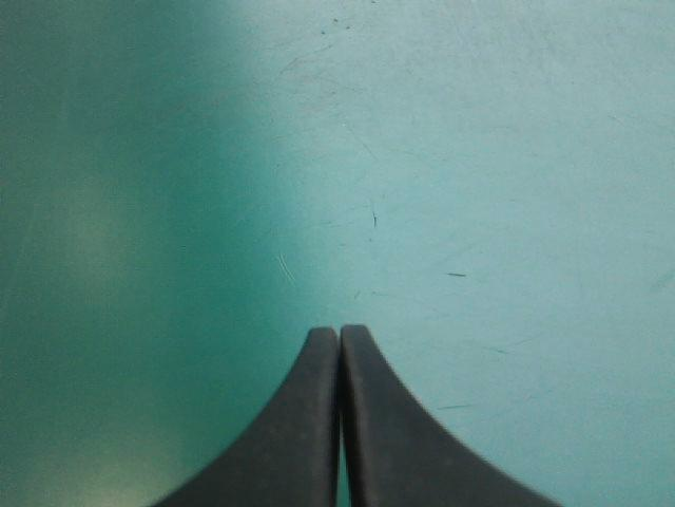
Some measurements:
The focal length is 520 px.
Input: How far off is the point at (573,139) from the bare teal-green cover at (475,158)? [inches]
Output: 2.3 in
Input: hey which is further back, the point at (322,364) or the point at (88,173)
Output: the point at (88,173)
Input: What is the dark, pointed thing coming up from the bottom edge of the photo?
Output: It looks like the fingers of the robot's own gripper, held close together.
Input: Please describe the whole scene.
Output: A flat teal-green surface fills the view, marked with small scratches and dark scuffs. It looks darker with a soft glare on the left and paler on the right. Two dark gripper fingers reach in from the bottom, and no loose objects are plain to see on the surface.
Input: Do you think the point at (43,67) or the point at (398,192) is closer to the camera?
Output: the point at (398,192)
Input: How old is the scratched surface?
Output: The photo can't show how old the surface is, so I can't tell.
